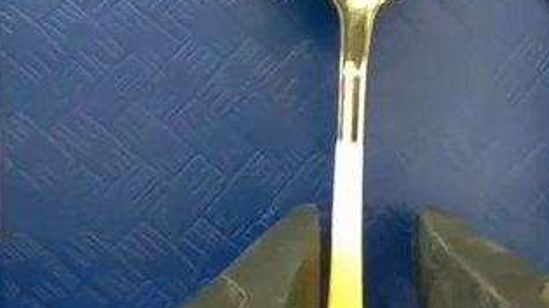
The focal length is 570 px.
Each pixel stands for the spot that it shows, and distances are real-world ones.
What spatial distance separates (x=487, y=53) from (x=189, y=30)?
0.060 m

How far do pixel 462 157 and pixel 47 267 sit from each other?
0.275ft

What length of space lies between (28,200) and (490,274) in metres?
0.086

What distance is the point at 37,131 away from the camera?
0.371 ft

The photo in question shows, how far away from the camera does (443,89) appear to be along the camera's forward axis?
0.111 m

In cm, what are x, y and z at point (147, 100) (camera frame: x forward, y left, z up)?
(11.3, 2.5, 1.1)

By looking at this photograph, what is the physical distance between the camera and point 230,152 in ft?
0.371

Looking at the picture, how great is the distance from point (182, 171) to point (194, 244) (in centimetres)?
1.5

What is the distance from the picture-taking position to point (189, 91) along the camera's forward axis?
0.372ft

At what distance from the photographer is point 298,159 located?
0.113m

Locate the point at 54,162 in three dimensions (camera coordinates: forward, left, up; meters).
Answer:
(0.113, 0.043, -0.002)

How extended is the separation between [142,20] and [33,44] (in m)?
0.022

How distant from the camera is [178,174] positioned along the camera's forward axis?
113 millimetres

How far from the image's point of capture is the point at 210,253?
0.370 feet

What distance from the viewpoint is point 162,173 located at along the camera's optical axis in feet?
0.371

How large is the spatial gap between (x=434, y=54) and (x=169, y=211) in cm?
6.1

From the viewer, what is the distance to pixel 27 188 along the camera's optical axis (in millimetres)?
113

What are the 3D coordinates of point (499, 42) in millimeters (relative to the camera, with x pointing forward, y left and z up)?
(111, -46, 23)
